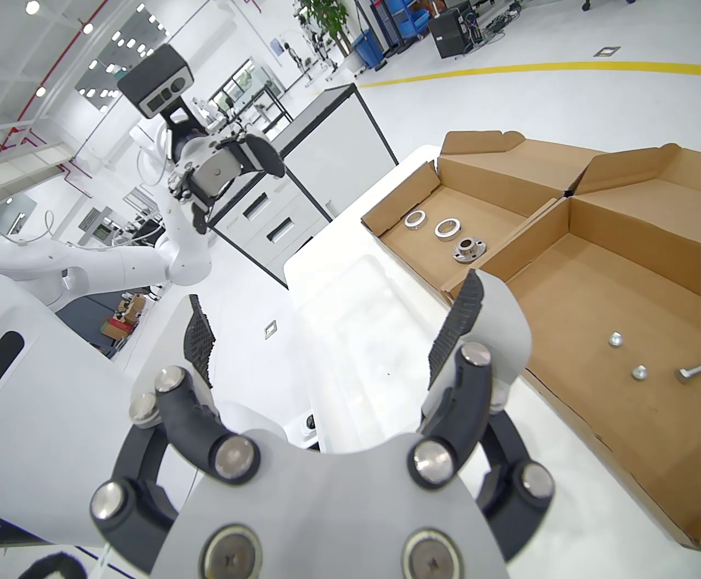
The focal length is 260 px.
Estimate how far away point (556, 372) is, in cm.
29.2
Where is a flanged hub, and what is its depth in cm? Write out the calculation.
Position in the image: (469, 250)
Opposite edges: (455, 259), (481, 240)
Span in the image = sqrt((481 - 455)**2 + (259 - 240)**2) = 32 px
True span ~ 5.8 cm
Depth = focal length * true span / span in the image = 260 * 5.8 / 32 = 47.1 cm
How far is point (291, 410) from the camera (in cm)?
136.8
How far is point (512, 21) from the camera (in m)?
2.505
